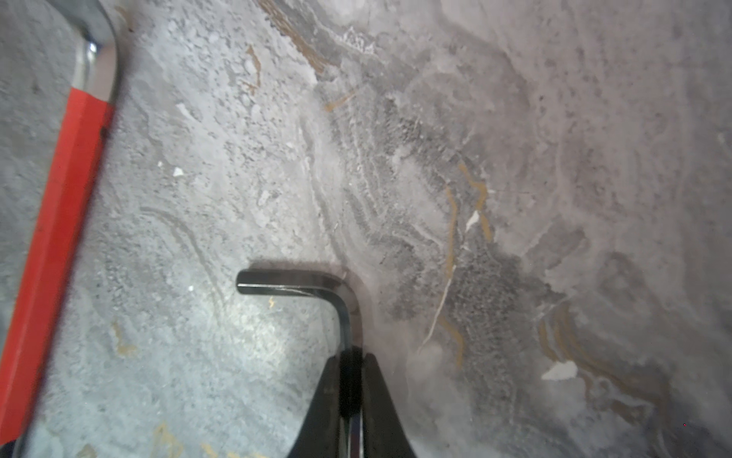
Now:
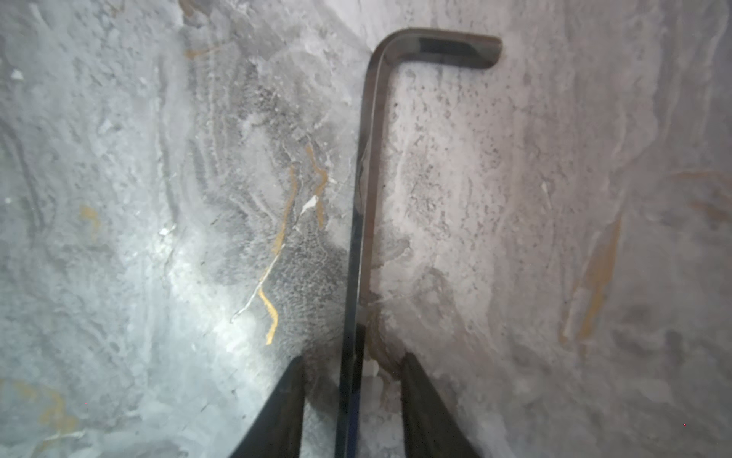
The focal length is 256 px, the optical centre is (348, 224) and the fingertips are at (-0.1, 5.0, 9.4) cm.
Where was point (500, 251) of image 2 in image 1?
[685, 217]
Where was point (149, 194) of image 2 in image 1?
[315, 250]
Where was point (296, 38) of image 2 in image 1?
[427, 62]
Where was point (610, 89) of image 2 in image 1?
out of view
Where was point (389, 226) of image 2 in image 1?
[559, 222]
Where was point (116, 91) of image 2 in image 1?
[267, 162]
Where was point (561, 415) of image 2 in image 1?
out of view
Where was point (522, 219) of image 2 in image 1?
[703, 177]
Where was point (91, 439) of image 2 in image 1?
out of view
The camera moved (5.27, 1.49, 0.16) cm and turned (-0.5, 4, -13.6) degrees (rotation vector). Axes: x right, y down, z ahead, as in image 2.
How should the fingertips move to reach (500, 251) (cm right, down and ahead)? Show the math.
Match in image 1: (685, 217)
Lens distortion: small
With the camera's turn undone = (685, 217) rotated by (0.5, -4, 13.6) degrees = (633, 286)
Parallax in x = 633 - 500 = 133 px
Pixels from centre = 633 - 348 = 285 px
Depth = (focal length × move right - pixels from centre × move ahead) / parallax = (256 × 5.27 - 285 × 0.16) / 133 = (1349.12 - 45.6) / 133 = 1303.52 / 133 = 9.8 cm
Right of the camera = (x - centre x) × depth / focal length = (500 - 348) × 9.8 / 256 = 5.8 cm
Down from the camera = (y - centre y) × depth / focal length = (251 - 224) × 9.8 / 256 = 1.0 cm
Offset = (right, down, depth) - fingertips = (5.8, 1.0, 9.8) - (-0.1, 5.0, 9.4) = (5.9, -4.0, 0.4) cm
Between the fingers? no
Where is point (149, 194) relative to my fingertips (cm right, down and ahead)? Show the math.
Match in image 1: (315, 250)
Lens distortion: small
With the camera's turn undone = (315, 250) rotated by (0.5, -4, 13.6) degrees = (292, 237)
Parallax in x = 292 - 149 = 143 px
Pixels from centre = 292 - 348 = -56 px
Depth = (focal length × move right - pixels from centre × move ahead) / parallax = (256 × 5.27 - (-56) × 0.16) / 143 = (1349.12 - (-8.96)) / 143 = 1358.08 / 143 = 9.5 cm
Right of the camera = (x - centre x) × depth / focal length = (149 - 348) × 9.5 / 256 = -7.4 cm
Down from the camera = (y - centre y) × depth / focal length = (194 - 224) × 9.5 / 256 = -1.1 cm
Offset = (right, down, depth) - fingertips = (-7.4, -1.1, 9.5) - (-0.1, 5.0, 9.4) = (-7.3, -6.1, 0.1) cm
Between the fingers? no
